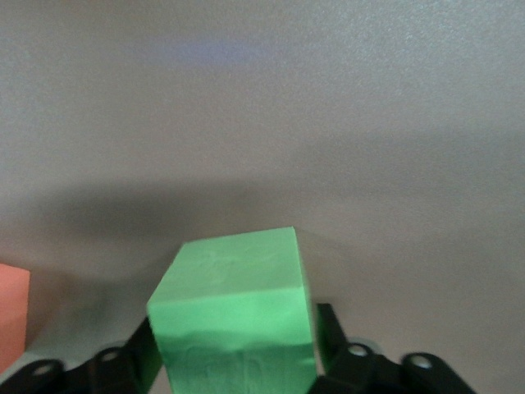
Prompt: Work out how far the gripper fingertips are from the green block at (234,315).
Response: About 55 mm.

